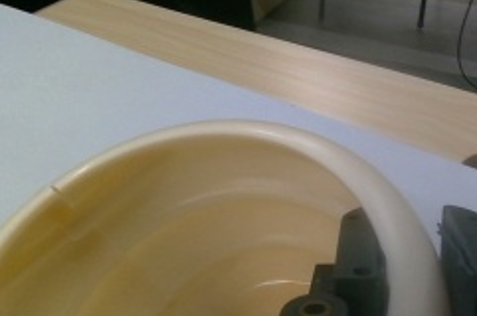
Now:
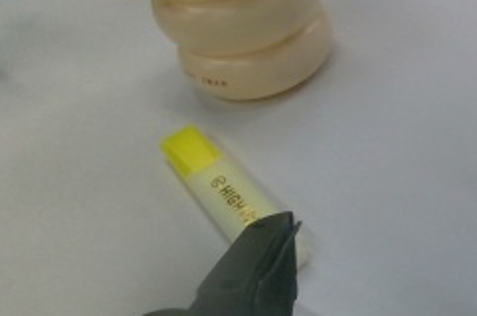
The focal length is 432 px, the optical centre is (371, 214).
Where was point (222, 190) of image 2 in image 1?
out of view
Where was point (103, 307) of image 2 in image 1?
out of view
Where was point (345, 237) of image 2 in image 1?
out of view
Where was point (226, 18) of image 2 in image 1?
out of view
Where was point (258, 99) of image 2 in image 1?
out of view
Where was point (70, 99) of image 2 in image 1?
out of view
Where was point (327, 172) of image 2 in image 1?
out of view
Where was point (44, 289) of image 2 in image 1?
out of view
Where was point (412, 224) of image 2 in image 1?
out of view
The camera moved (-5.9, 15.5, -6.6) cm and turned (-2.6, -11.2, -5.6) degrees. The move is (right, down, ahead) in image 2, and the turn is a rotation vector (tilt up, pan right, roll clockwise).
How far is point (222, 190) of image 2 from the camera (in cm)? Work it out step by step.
Same point in image 1: out of view, so can't triangulate
Estimated depth ~ 21.0 cm
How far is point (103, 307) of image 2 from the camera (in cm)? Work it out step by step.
Same point in image 1: out of view, so can't triangulate
Estimated depth ~ 19.6 cm
